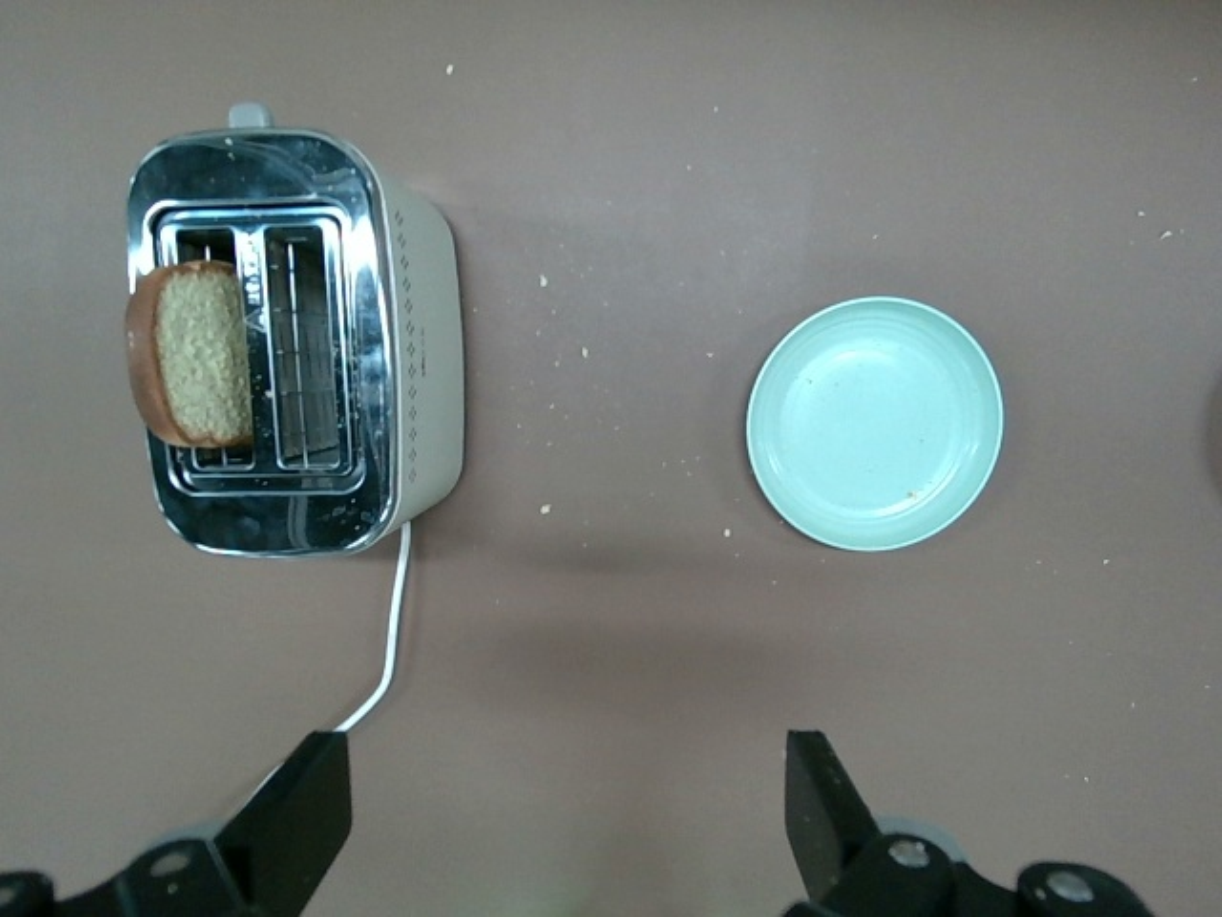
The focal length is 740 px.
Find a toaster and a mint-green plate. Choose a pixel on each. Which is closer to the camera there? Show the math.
Toaster: at (340, 256), depth ~ 41.3 cm
Mint-green plate: at (875, 400), depth ~ 58.5 cm
Depths: 41.3 < 58.5
Answer: toaster
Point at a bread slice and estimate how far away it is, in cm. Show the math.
Position in the image: (188, 363)
Edges: (182, 264), (193, 446)
Size in the image = sqrt((193 - 182)**2 + (446 - 264)**2) = 182 px
Physical size ~ 9.9 cm
Distance = focal length * physical size / size in the image = 740 * 9.9 / 182 = 40.3 cm
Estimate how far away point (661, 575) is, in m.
0.62
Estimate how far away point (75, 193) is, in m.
0.59
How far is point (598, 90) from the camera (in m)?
0.57
